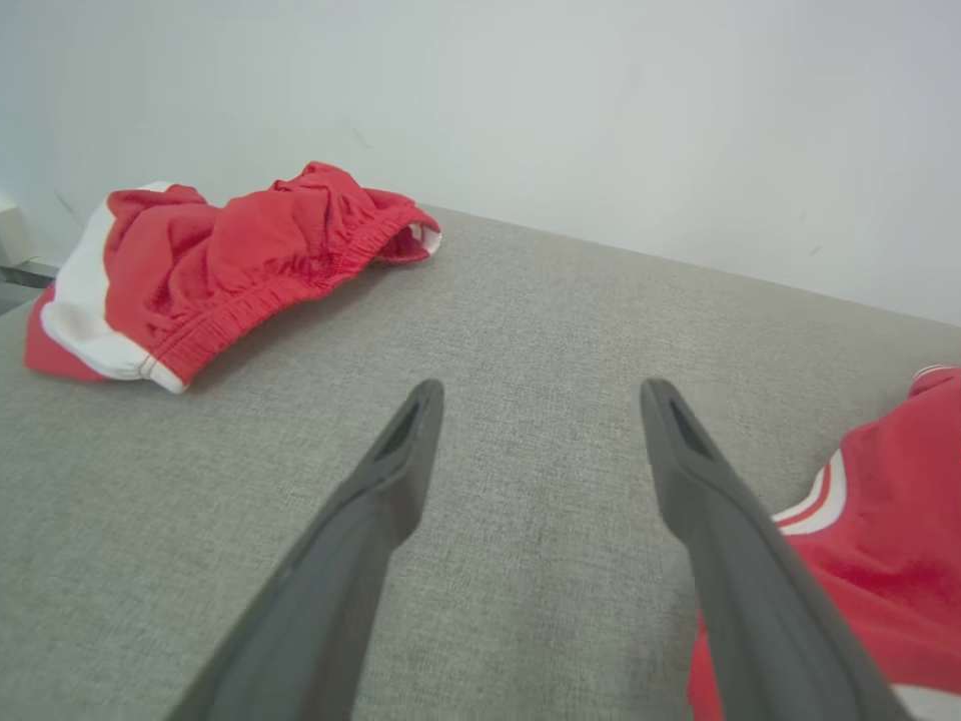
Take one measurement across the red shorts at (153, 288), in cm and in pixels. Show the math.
Real span ≈ 21.8 cm
Endpoints: (24, 360), (353, 179)
Span in pixels = √((353 − 24)² + (360 − 179)²) = 376 px
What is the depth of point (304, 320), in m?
0.270
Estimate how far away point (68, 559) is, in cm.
16.1
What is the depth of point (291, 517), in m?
0.184
